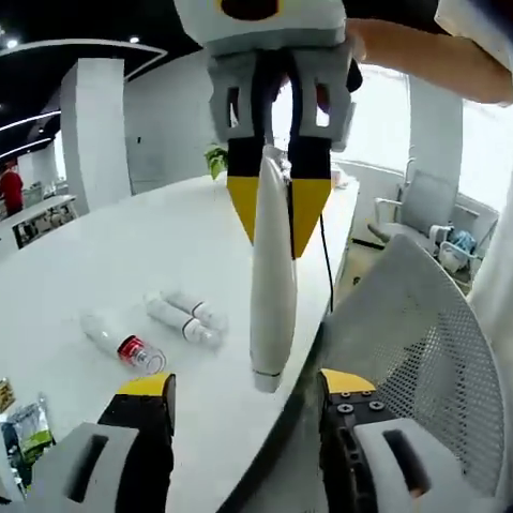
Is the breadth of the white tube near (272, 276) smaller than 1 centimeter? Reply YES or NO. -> NO.
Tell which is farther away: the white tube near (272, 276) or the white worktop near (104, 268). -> The white worktop is deeper.
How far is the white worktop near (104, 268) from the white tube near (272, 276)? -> Roughly 19.6 inches in a straight line.
